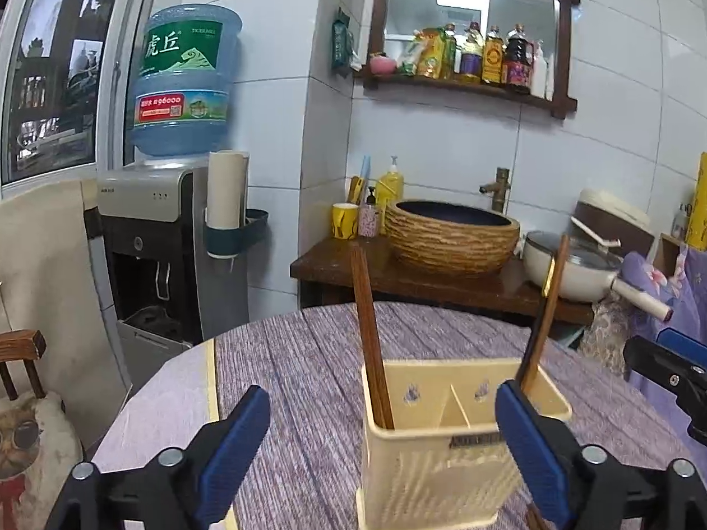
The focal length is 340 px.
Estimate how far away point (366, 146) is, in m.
1.134
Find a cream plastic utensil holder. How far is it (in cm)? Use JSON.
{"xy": [444, 473], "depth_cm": 20.4}
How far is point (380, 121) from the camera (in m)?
1.093
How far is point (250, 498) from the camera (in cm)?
26.4
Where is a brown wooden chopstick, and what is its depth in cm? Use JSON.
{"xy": [379, 394], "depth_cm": 23.0}
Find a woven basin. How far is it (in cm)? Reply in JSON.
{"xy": [431, 235], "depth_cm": 79.6}
